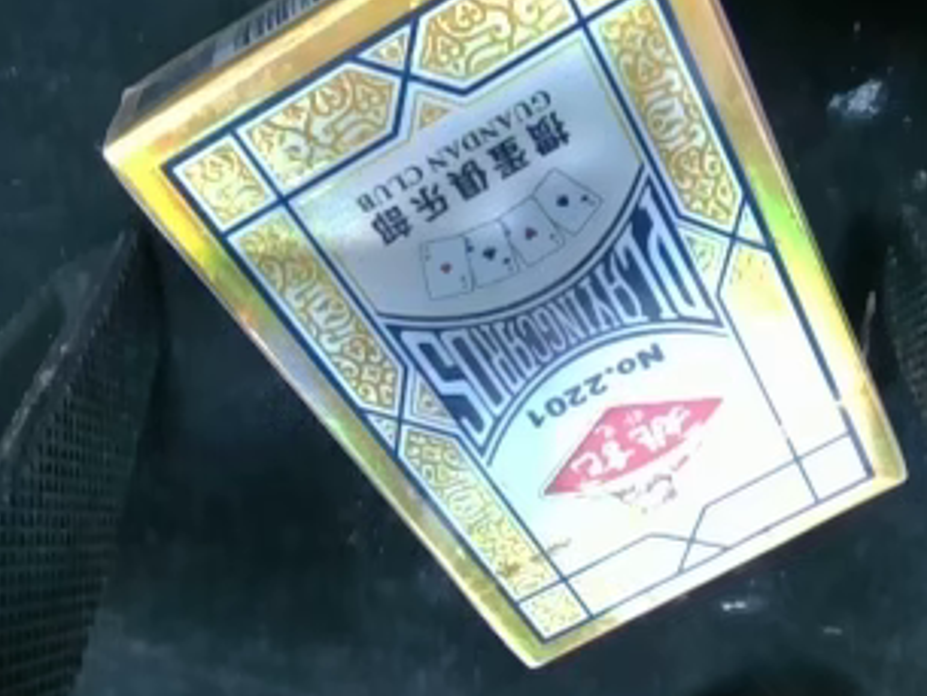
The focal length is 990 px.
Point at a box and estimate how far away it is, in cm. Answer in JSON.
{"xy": [448, 162], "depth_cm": 10.2}
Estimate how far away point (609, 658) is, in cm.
16.8
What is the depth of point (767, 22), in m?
0.118
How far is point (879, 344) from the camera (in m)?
0.143
